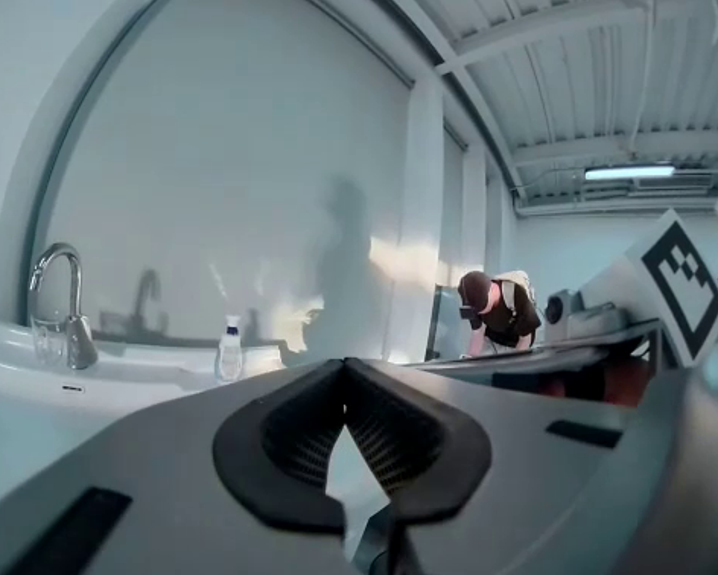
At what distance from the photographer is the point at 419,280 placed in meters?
1.254

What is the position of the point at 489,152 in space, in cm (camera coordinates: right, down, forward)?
(146.6, -143.2, 208.8)

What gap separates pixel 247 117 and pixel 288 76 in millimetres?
299

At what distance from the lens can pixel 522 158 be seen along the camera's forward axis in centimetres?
219.0

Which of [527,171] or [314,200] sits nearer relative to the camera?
[314,200]

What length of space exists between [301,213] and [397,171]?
733mm

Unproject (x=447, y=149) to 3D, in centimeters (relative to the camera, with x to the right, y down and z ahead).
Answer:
(81.0, -119.2, 174.3)

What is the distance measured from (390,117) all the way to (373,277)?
978mm

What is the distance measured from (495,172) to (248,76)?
9.384 feet

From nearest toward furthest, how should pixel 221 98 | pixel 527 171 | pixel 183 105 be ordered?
pixel 183 105, pixel 221 98, pixel 527 171

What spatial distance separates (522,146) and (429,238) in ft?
7.575

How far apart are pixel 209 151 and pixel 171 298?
468 mm

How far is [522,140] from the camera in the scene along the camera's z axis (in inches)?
80.94

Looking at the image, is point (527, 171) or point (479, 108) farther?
point (527, 171)

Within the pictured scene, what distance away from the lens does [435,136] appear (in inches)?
49.56

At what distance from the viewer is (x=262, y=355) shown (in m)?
0.606

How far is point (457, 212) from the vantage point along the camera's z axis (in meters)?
1.896

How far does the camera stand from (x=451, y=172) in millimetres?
1785

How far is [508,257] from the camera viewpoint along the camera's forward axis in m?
2.851

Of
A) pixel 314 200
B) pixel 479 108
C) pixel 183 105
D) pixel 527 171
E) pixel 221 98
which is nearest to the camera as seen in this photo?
pixel 183 105

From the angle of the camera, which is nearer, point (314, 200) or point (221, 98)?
point (221, 98)

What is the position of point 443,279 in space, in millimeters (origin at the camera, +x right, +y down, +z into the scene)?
(665, -57, 1766)

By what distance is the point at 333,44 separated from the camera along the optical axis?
0.793m
